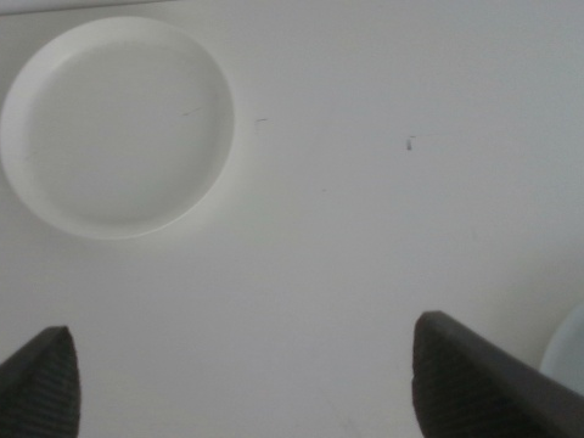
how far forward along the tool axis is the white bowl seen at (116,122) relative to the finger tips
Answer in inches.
13.5

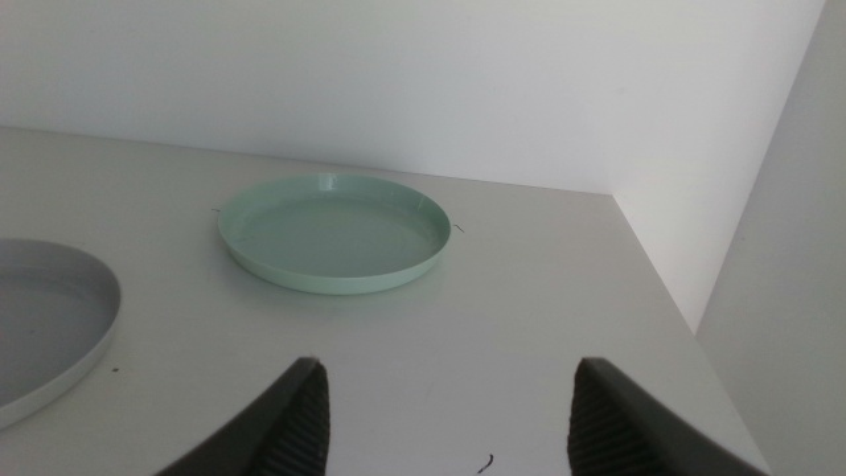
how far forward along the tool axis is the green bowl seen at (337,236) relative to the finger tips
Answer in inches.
14.3

